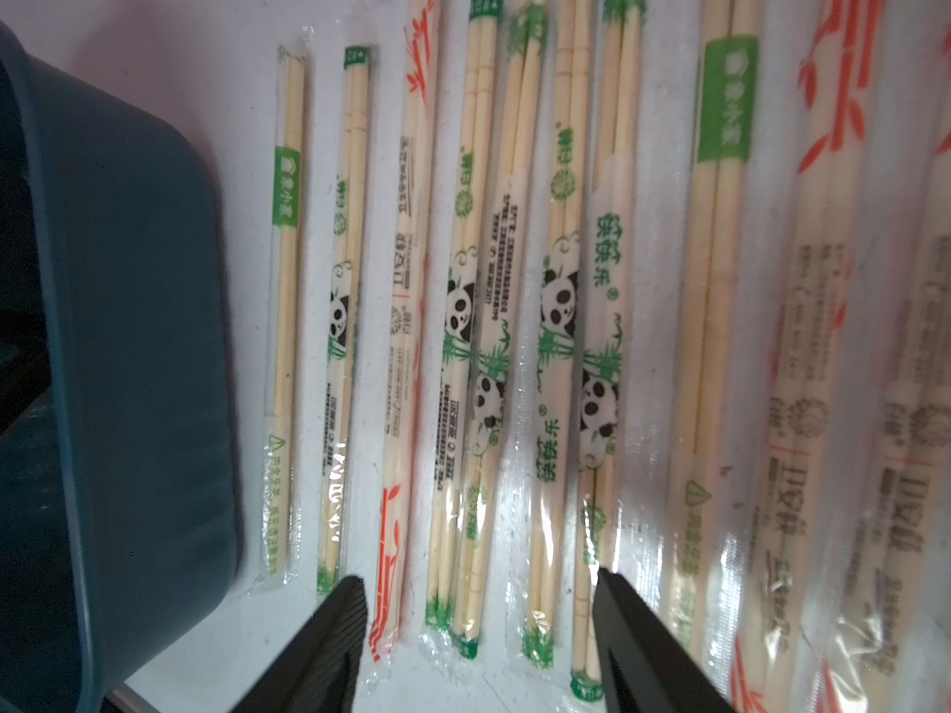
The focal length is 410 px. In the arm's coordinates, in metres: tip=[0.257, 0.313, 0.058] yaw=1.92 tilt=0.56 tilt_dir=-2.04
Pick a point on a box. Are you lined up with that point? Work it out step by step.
Box: at (130, 316)
Going straight down, the gripper lands at: (542, 523)
Error right in the image ≈ -0.139 m
Error up in the image ≈ 0.062 m
Image right, in the arm's axes = (cos(yaw), sin(yaw)) = (cos(1.92), sin(1.92)) = (-0.342, 0.940)
Image up, in the arm's axes = (-sin(yaw), cos(yaw)) = (-0.940, -0.342)
Move = error right × image right + error up × image up = -0.139 × (-0.342, 0.940) + 0.062 × (-0.940, -0.342) = (-0.011, -0.152) m
Goal = tip + move = (0.257, 0.313) + (-0.011, -0.152) = (0.246, 0.161) m
Length of the move = √((-0.011)² + (-0.152)²) = 0.152 m
Lined up (within 0.02 m)? 0.152 ≥ 0.02, so no
